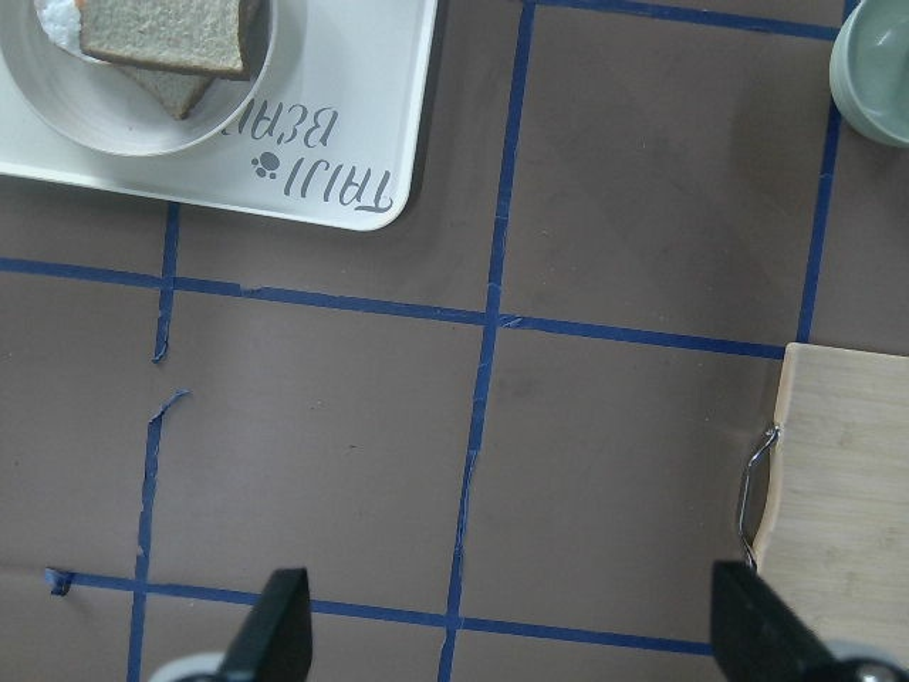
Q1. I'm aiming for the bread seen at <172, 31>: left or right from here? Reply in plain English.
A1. That's left.

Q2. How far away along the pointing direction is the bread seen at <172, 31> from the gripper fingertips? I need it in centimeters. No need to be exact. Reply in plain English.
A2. Still 31 cm.

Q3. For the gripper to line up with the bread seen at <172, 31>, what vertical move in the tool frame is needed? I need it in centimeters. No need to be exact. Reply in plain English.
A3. Around 23 cm up, I think.

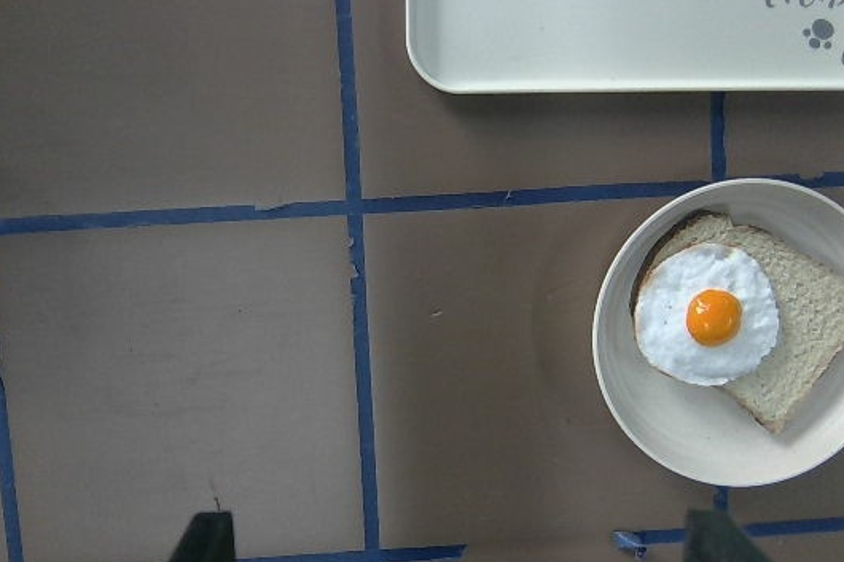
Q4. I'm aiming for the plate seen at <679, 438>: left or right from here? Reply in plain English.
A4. That's right.

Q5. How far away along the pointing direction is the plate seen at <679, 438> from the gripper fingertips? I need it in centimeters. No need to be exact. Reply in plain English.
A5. Still 32 cm.

